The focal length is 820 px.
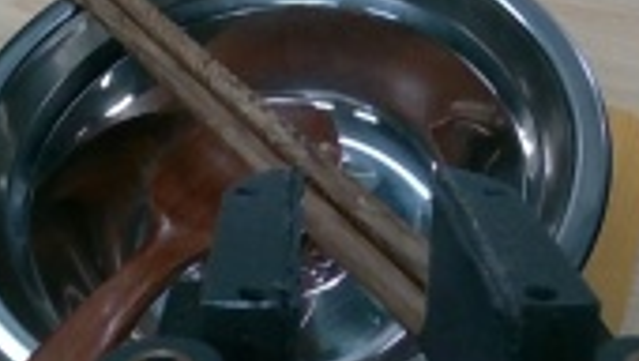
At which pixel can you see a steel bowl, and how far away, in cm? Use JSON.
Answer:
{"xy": [65, 88], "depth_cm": 19.5}

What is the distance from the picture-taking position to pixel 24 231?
17.3 cm

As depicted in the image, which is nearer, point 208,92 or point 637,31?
point 208,92

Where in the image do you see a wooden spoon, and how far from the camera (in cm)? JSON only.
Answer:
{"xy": [103, 298], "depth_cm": 13.8}

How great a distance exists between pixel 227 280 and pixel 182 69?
10.7 centimetres

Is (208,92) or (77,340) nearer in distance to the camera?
(77,340)

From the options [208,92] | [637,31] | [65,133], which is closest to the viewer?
[208,92]

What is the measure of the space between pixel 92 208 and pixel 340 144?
2.57 inches

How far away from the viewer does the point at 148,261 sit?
5.94 inches

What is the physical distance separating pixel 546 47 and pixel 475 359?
0.350ft

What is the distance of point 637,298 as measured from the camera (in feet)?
0.634

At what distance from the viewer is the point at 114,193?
0.194 metres

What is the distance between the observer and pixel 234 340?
7.5 centimetres

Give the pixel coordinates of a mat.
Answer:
(629, 174)

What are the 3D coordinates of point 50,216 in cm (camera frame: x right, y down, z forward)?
(-6.1, 0.8, 18.2)

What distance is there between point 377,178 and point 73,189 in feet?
0.246

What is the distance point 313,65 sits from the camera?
0.702ft

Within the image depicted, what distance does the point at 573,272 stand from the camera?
0.080m

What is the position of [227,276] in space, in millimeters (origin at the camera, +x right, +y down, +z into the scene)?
(-9, 9, 79)

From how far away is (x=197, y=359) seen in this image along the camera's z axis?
0.072 m
